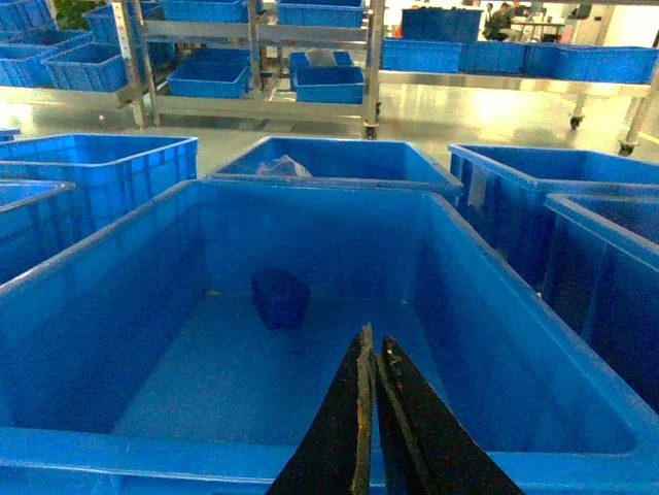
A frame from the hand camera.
the spot at pixel x=344, y=311 depth	54.2cm
depth reading for the large blue bin @ x=493, y=310	30.2cm
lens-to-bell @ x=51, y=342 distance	not in this picture
Euclidean distance the spot at pixel x=423, y=198 to the spot at pixel x=228, y=311	28.8cm
